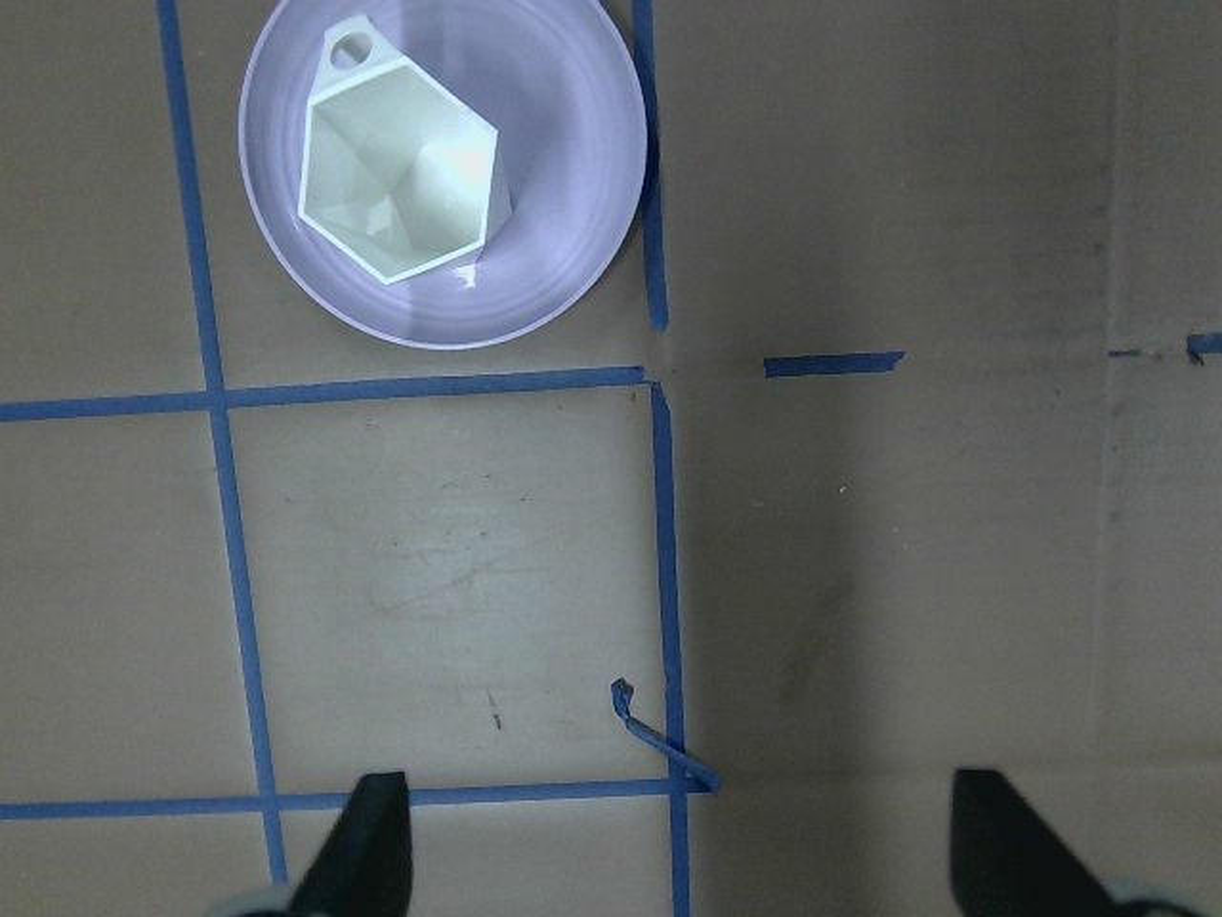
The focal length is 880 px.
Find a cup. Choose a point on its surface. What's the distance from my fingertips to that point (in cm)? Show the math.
Where the fingertips would meet: at (684, 779), depth ≈ 16.0 cm
Cup: at (398, 180), depth ≈ 45.0 cm
Forward = object depth − fingertip depth = 45.0 − 16.0 = 29.0 cm
Right of the fingertips ≈ -12.4 cm
Down from the fingertips ≈ -19.9 cm
Distance = √(forward² + right² + down²) = √(29.0² + (-12.4)² + (-19.9)²) = 37.3 cm
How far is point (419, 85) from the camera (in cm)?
36.6
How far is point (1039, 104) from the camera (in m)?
0.446
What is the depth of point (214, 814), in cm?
52.1
